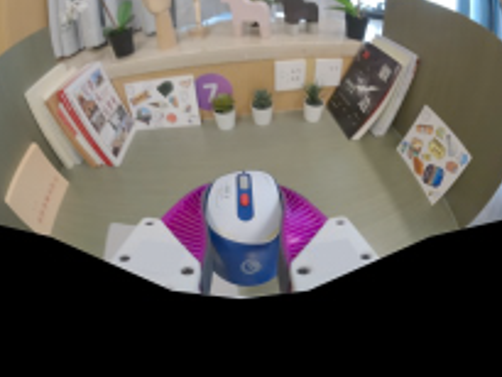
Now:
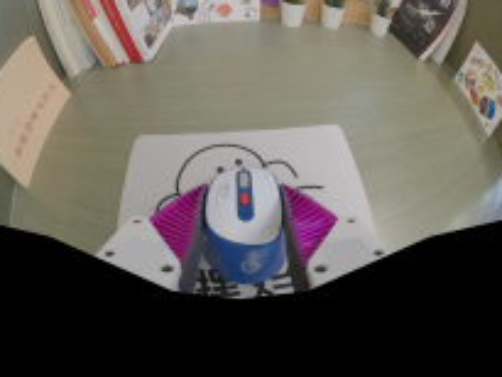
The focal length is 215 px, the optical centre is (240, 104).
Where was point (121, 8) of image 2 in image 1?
[91, 132]
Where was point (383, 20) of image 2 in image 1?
[313, 109]
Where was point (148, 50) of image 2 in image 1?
[115, 159]
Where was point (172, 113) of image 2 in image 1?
[128, 211]
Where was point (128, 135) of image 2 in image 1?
[105, 222]
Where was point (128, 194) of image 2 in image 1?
[106, 254]
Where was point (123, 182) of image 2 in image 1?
[103, 247]
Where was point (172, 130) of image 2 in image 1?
[128, 222]
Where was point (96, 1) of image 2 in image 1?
[74, 125]
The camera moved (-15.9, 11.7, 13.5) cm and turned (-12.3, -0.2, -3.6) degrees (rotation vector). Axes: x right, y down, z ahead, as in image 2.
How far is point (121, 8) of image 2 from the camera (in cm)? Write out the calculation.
Same point in image 1: (91, 132)
Lens distortion: too large to triangulate
Depth by eye ≈ 29.5 cm
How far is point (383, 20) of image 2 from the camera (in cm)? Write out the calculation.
Same point in image 1: (313, 109)
Lens distortion: too large to triangulate
Depth by eye ≈ 42.5 cm
